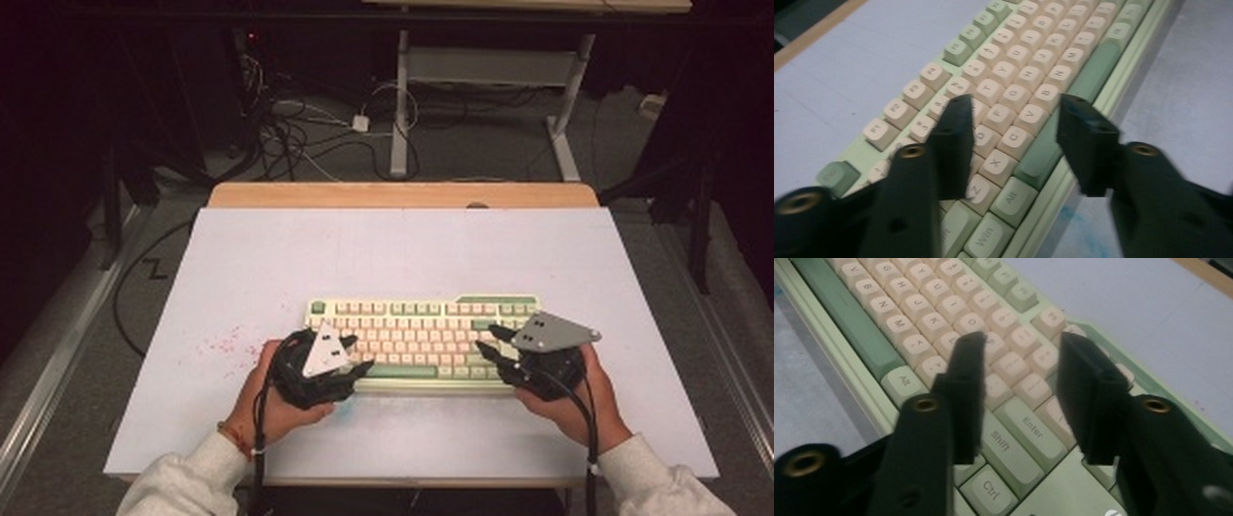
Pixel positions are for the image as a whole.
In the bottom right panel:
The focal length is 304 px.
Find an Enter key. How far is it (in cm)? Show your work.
Pixel: (1030, 423)
Opposite edges: (1006, 403), (1056, 460)
Size in the image = √((1056 - 1006)² + (460 - 403)²) = 76 px
Actual size ≈ 3.9 cm
Distance from the camera = focal length · actual size / size in the image = 304 · 3.9 / 76 = 15.6 cm
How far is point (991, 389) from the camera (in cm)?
16.7
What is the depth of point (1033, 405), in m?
0.170
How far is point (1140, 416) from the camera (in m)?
0.066
